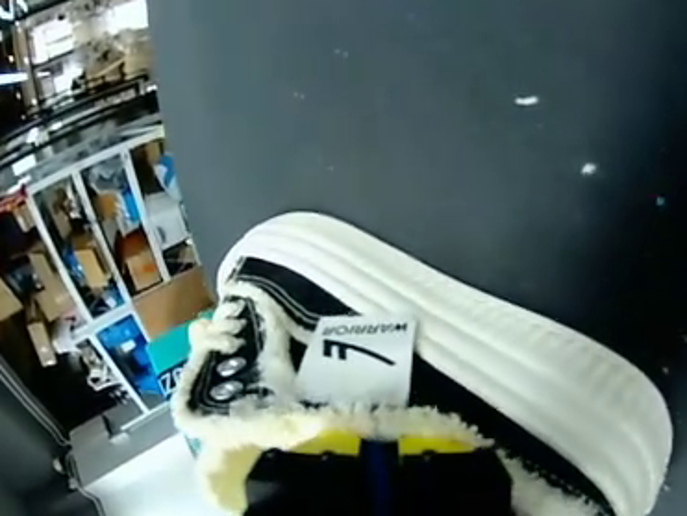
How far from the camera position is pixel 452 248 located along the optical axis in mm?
132

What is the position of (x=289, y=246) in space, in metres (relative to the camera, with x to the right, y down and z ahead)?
(-0.025, -0.005, 0.181)

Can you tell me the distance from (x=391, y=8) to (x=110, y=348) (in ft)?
10.967

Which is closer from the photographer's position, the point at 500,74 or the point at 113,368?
the point at 500,74

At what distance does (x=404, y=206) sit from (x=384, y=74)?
4.9 centimetres

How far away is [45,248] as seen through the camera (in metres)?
1.987

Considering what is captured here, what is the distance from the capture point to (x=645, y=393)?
0.071 m

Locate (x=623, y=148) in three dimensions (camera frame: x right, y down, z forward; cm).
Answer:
(6.3, -2.5, 7.0)

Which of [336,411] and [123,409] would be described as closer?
[336,411]

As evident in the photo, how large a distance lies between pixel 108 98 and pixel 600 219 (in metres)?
2.870

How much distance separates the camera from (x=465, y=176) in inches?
4.47

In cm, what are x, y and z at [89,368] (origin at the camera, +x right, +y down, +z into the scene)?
(-225.5, 95.8, 279.8)

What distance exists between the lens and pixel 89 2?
3126 millimetres

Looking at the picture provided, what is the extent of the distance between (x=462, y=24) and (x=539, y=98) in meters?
0.031

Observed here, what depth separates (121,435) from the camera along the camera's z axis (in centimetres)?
317.5

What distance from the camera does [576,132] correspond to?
78 millimetres

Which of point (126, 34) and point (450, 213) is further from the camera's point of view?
point (126, 34)

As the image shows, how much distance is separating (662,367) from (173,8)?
1.333ft

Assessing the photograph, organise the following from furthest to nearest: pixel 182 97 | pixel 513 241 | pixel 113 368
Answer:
1. pixel 113 368
2. pixel 182 97
3. pixel 513 241

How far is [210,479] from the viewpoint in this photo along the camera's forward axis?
4.10 inches

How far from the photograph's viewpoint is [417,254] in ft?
0.489

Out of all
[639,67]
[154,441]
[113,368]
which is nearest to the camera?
[639,67]

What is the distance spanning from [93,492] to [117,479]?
38.1 cm
